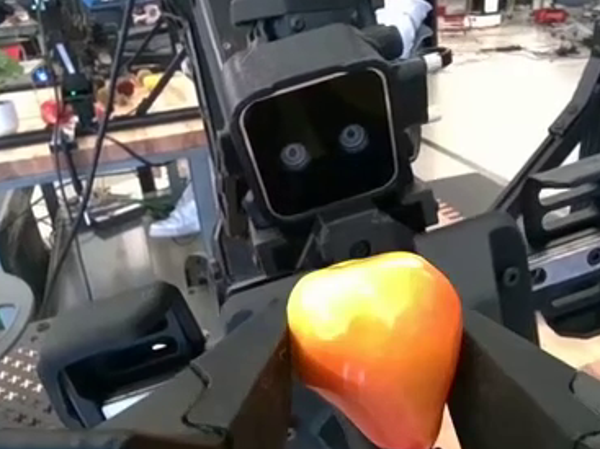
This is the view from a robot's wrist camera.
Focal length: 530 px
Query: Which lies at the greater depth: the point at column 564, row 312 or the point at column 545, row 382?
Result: The point at column 564, row 312.
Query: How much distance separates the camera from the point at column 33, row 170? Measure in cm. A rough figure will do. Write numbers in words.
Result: One hundred thirty-four centimetres.
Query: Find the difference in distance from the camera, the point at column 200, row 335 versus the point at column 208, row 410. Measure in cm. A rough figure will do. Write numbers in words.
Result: Ten centimetres.
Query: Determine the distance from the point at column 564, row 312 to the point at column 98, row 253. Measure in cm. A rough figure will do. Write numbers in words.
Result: Two hundred twenty-seven centimetres.
